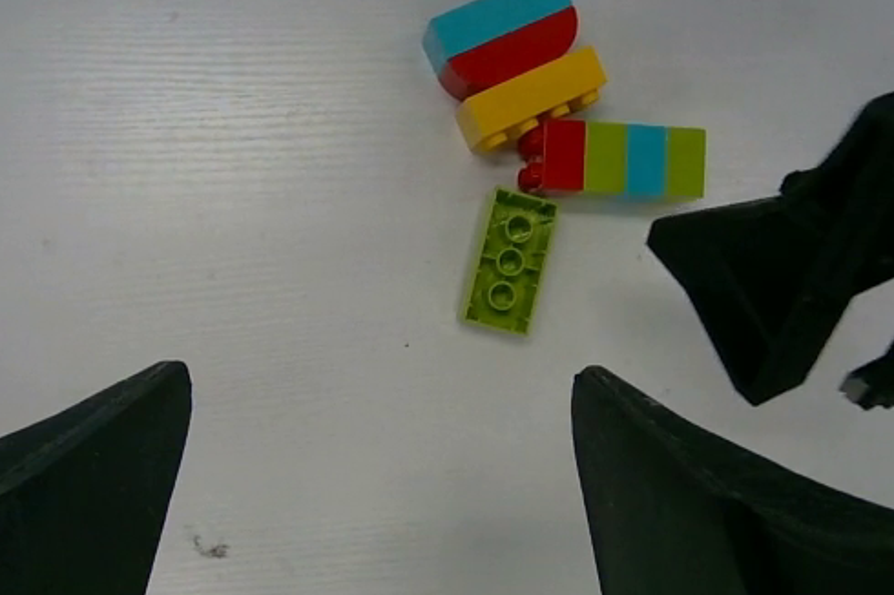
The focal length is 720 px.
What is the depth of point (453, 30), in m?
0.31
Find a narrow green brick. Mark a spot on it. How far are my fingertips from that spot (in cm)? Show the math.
Where the fingertips would meet: pixel (375, 379), depth ≈ 14.9 cm
Narrow green brick: pixel (520, 221), depth ≈ 33.3 cm
Forward = object depth − fingertip depth = 33.3 − 14.9 = 18.4 cm
Right of the fingertips ≈ 6.1 cm
Down from the fingertips ≈ -5.2 cm
Distance = √(forward² + right² + down²) = √(18.4² + 6.1² + (-5.2)²) = 20.1 cm
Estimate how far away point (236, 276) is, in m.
0.33
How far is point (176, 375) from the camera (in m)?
0.14
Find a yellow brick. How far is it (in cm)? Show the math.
Location: (500, 114)
Opposite edges: (520, 75), (541, 118)
Span in pixels = √((541 − 520)² + (118 − 75)²) = 48 px
Actual span ≈ 2.1 cm
Depth = focal length × actual span ÷ span in pixels = 720 × 2.1 ÷ 48 = 31.5 cm
